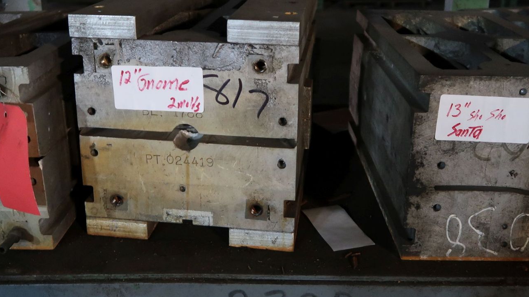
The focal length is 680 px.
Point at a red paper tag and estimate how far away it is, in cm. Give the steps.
Location: (12, 159)
Endpoints: (4, 103), (18, 210)
Apparent size = sqrt((18 - 4)^2 + (210 - 103)^2) = 108 px
Real size ≈ 13.8 cm
Distance from the camera = focal length * real size / apparent size = 680 * 13.8 / 108 = 86.9 cm
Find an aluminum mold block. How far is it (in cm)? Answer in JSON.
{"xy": [480, 167], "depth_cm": 88.5}
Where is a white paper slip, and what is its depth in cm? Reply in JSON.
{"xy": [485, 118], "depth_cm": 86.7}
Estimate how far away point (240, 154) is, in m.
0.903
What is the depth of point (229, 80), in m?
0.884
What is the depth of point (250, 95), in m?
0.887
